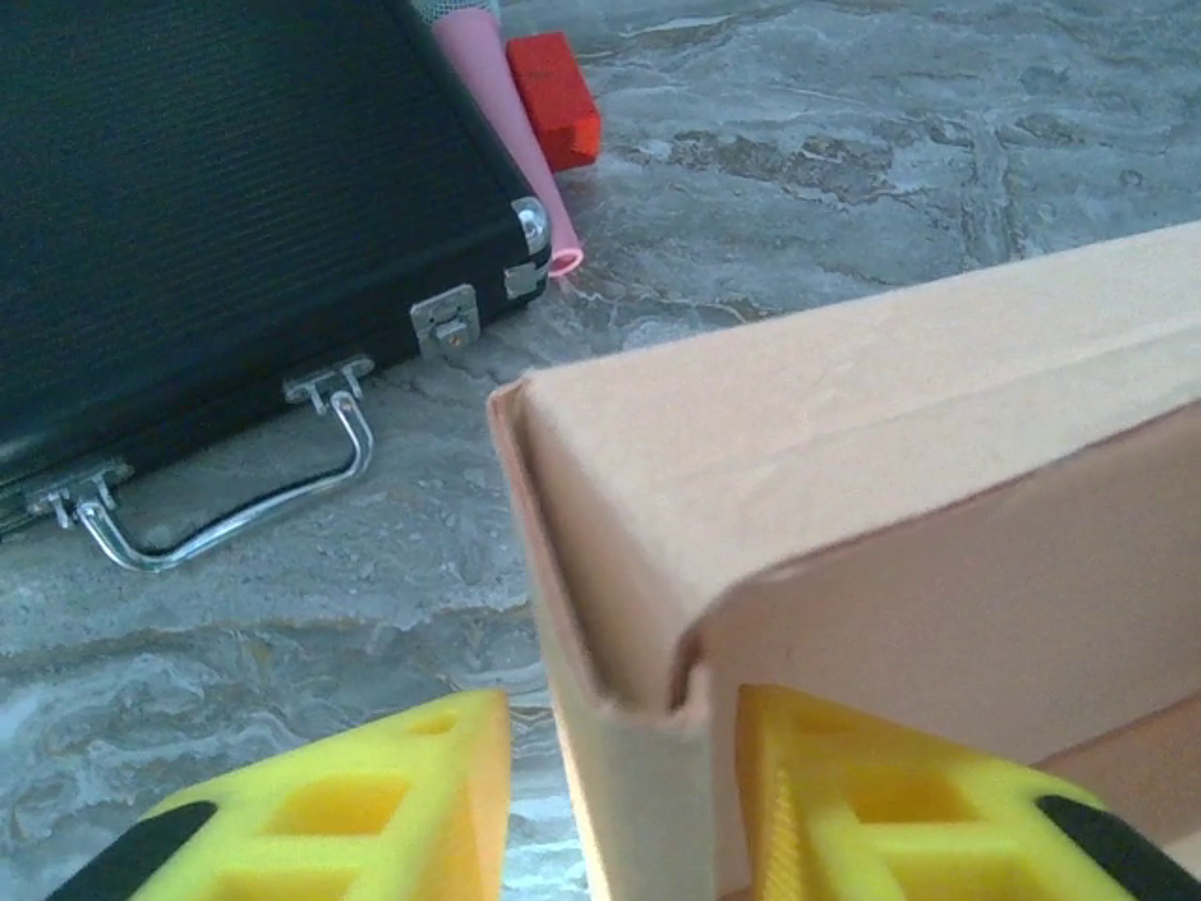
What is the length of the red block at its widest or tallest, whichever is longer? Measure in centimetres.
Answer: 6.6 centimetres
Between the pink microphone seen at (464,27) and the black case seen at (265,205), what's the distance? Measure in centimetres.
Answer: 14.5 centimetres
